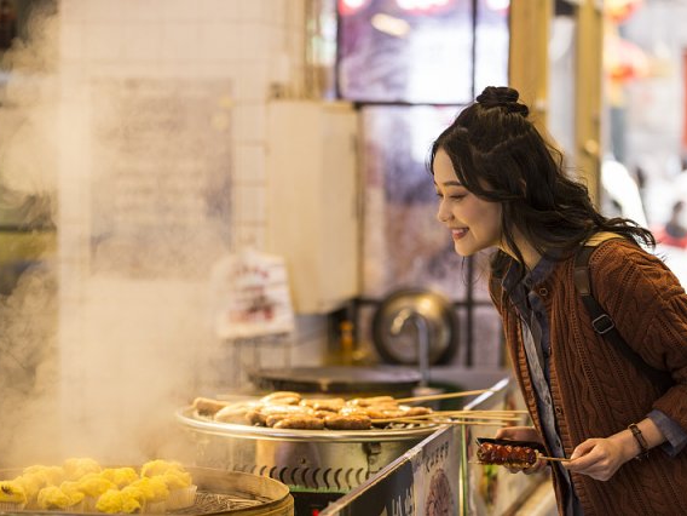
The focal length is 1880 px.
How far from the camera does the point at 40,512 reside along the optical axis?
361cm

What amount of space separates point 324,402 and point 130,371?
136 inches

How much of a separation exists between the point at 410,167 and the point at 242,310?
80.6 inches

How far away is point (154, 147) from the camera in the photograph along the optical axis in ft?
29.1

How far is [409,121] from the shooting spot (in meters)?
10.4

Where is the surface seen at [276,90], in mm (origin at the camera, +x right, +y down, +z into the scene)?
(-323, -807, 9048)

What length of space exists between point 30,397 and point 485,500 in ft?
7.21

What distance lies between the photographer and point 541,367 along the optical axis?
4199 millimetres

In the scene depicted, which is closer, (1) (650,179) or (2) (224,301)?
(2) (224,301)

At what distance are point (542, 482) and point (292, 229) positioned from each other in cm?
231

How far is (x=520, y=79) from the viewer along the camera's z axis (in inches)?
341

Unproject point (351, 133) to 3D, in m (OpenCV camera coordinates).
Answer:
(0.04, -0.66, 10.08)

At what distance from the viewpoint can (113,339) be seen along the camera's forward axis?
9.14 metres

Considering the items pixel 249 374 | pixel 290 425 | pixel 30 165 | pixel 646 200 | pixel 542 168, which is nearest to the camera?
pixel 542 168

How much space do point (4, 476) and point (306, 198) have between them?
4.89m

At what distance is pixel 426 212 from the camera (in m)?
10.4

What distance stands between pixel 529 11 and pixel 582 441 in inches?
208

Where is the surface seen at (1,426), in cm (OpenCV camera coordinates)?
(-114, 56, 625)

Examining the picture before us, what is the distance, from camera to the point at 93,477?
13.7 feet

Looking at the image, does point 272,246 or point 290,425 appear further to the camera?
point 272,246

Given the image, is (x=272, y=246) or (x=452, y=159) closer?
(x=452, y=159)

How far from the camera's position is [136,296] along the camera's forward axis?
897cm

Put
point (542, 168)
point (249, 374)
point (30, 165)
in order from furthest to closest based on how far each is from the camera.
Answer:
point (30, 165), point (249, 374), point (542, 168)
